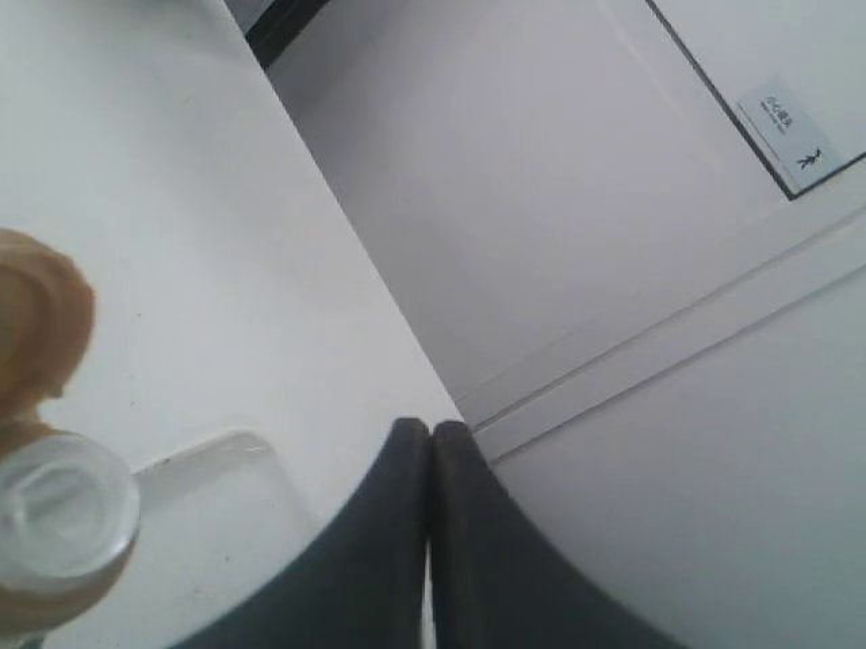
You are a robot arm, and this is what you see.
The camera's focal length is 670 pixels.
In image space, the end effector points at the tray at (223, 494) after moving down.
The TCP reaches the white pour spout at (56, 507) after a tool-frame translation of 2.8 inches left, 0.5 inches down and 0.3 inches forward.
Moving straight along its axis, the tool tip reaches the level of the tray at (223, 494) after 10.3 inches.
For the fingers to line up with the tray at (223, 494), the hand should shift 5.2 inches left.
